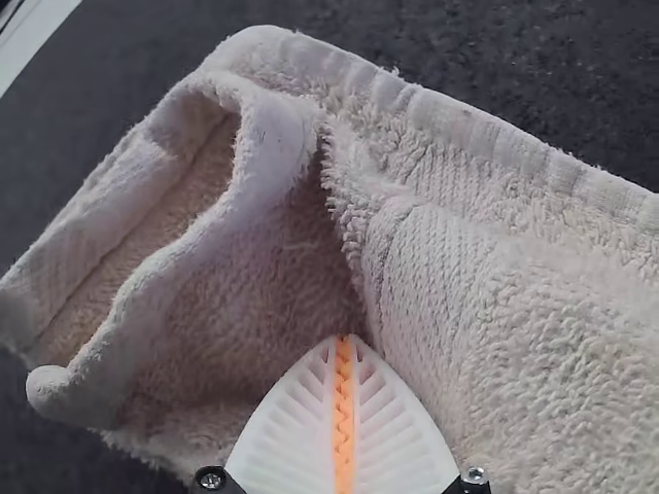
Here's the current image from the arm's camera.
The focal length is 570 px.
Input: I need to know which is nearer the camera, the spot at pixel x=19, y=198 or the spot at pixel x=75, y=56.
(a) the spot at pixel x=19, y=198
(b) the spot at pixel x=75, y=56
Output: (a) the spot at pixel x=19, y=198
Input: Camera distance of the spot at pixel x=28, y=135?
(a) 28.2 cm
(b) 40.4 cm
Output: (a) 28.2 cm
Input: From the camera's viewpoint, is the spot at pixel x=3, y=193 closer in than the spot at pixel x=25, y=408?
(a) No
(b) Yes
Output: (a) No
